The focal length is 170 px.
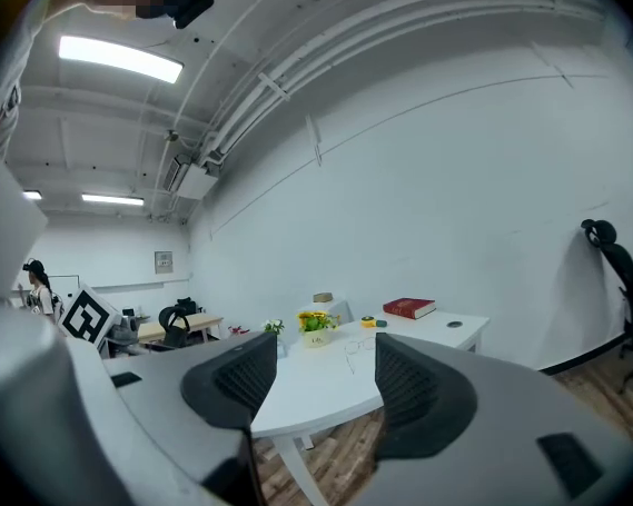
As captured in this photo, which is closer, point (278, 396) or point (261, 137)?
point (278, 396)

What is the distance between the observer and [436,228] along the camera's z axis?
963 mm

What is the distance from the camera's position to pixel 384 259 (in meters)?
1.186

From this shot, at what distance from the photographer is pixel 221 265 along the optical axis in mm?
2815

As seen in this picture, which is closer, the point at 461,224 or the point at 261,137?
the point at 461,224

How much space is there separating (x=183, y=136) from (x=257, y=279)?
2576 mm

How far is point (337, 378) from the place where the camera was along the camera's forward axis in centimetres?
45.9

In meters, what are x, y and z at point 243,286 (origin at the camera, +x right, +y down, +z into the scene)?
(-1.085, 0.493, 2.368)

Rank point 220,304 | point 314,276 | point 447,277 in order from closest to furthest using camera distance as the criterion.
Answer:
point 447,277
point 314,276
point 220,304

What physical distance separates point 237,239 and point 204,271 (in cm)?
171.1

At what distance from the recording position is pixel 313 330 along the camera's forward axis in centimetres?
75.3

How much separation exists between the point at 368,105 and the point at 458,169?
1.019m

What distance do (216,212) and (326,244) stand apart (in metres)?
2.659

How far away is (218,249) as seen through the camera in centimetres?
289.4

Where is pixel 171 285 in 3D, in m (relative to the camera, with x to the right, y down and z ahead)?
(-3.845, 0.866, 3.690)

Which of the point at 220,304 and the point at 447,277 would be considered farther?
the point at 220,304

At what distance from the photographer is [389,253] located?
115.9 cm

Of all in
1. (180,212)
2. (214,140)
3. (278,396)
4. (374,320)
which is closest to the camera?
(278,396)

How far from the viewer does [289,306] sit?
1782 mm

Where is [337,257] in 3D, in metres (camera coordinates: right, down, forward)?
(0.180, 0.038, 1.429)

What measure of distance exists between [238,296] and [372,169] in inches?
97.13

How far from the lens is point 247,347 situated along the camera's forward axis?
0.237 feet

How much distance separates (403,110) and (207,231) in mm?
3852
